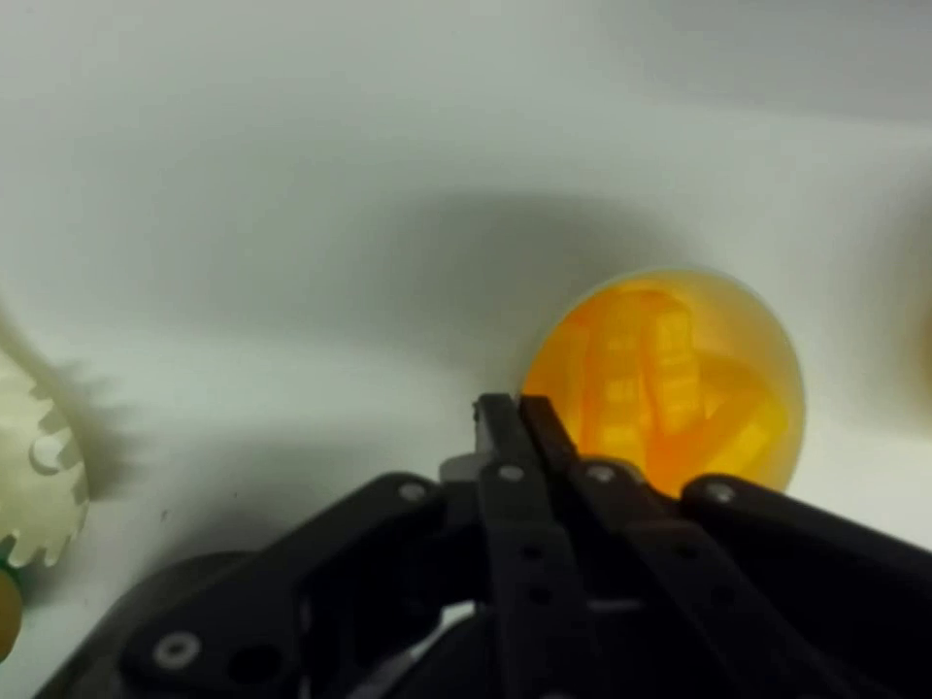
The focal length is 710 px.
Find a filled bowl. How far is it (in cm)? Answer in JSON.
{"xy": [754, 334], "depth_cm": 17.9}
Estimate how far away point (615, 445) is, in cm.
17.5
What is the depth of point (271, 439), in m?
0.216
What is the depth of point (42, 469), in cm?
20.8
